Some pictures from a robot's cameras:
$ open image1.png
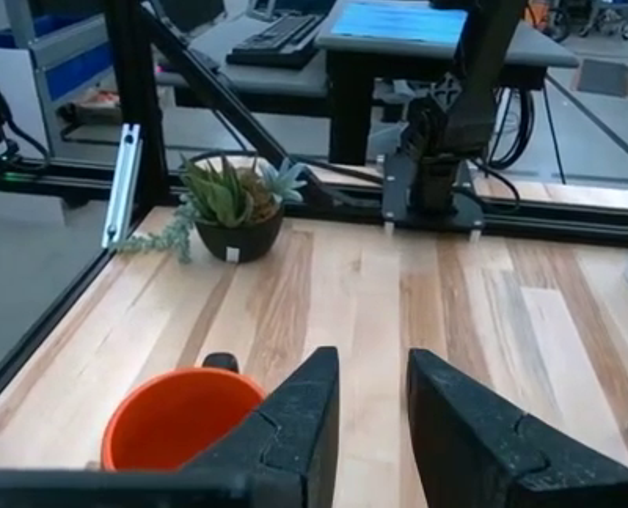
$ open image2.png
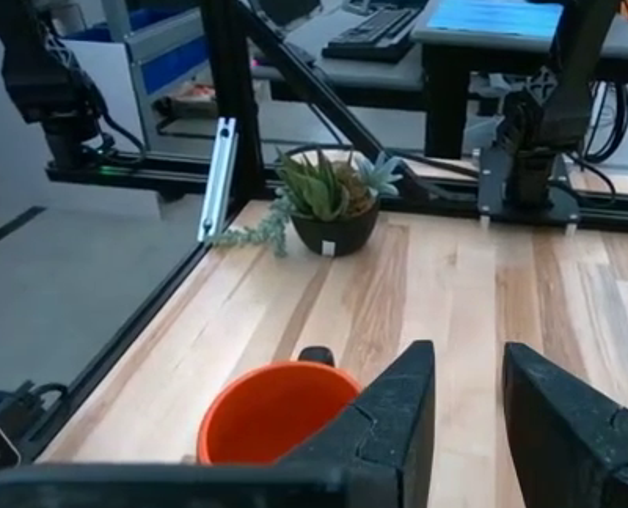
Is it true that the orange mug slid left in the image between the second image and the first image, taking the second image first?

Yes

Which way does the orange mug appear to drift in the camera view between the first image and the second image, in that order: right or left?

Right

